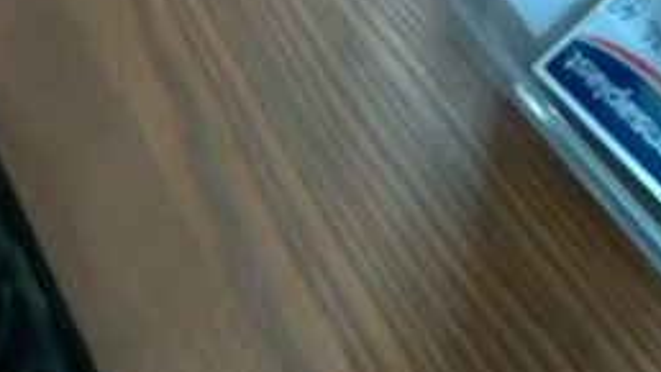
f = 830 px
(1) Distance between pixel column 49, row 273 and pixel column 383, row 316 please
I need it in inches. Roughly is fine.
Solution: about 8 inches
(2) What's the distance to pixel column 605, row 360 from the camera position, in inches? Roughly is fine.
Solution: about 12 inches
(3) Is it pixel column 623, row 165 or pixel column 231, row 316 that's closer to the camera?
Solution: pixel column 623, row 165
(4) Let me check the distance from pixel column 623, row 165 to pixel column 190, row 257. I need it in inches. Roughly is fine.
Solution: about 9 inches
(5) Checking: how far is pixel column 49, row 273 from my camera right now, in inches? Roughly is fine.
Solution: about 18 inches
(6) How far is pixel column 8, row 370 from where the picture was taken, in inches? Roughly is fine.
Solution: about 16 inches
